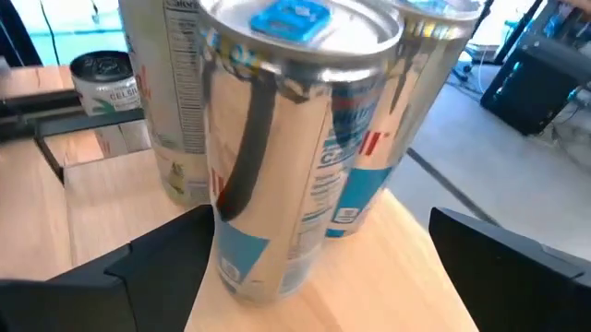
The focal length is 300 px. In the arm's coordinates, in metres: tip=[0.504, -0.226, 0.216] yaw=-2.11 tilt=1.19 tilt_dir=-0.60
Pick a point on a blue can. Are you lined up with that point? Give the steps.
Blue can: pixel (278, 148)
Spot straight below the gripper: (330, 216)
Offset right in the image: about -0.022 m
Offset up in the image: about -0.008 m, ignoring height (the point only appears above the landing spot because of the viewpoint)
Image right, in the arm's axes = (cos(yaw), sin(yaw)) = (cos(-2.11), sin(-2.11)) = (-0.513, -0.858)
Image up, in the arm's axes = (-sin(yaw), cos(yaw)) = (0.858, -0.513)
Move = offset right * image right + offset up * image up = -0.022 * (-0.513, -0.858) + (-0.008) * (0.858, -0.513) = (0.004, 0.023) m
Target = tip + move = (0.504, -0.226) + (0.004, 0.023) = (0.508, -0.203) m
Length of the move = sqrt(0.004^2 + 0.023^2) = 0.023 m
Lined up (within 0.02 m)? 0.023 >= 0.02, so no
